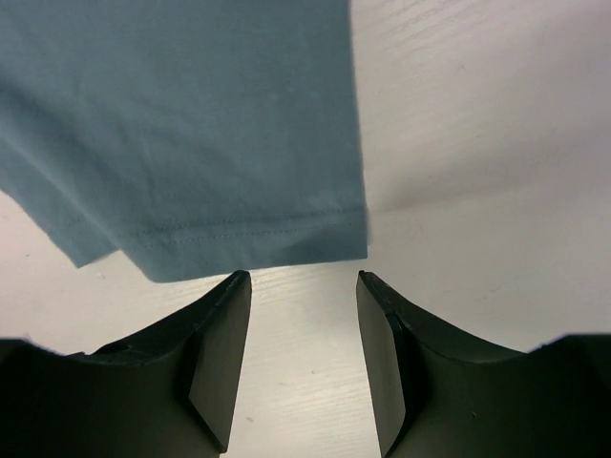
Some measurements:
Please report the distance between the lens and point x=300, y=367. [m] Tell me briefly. 0.219 m.
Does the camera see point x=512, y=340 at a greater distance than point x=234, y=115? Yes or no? Yes
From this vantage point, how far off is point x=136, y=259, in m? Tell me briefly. Somewhere near 0.194 m.
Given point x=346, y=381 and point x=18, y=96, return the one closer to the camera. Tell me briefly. Point x=18, y=96, by the look of it.
